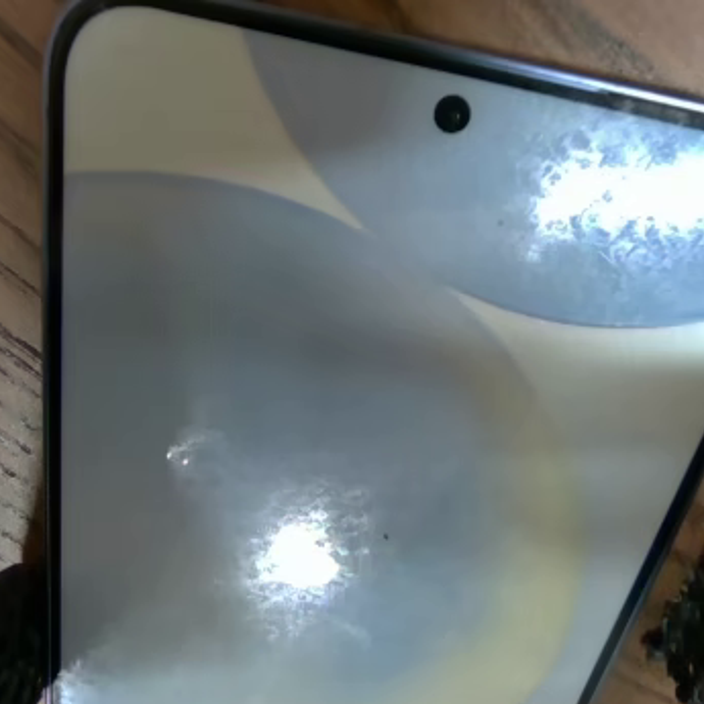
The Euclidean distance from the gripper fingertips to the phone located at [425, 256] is 51 mm.
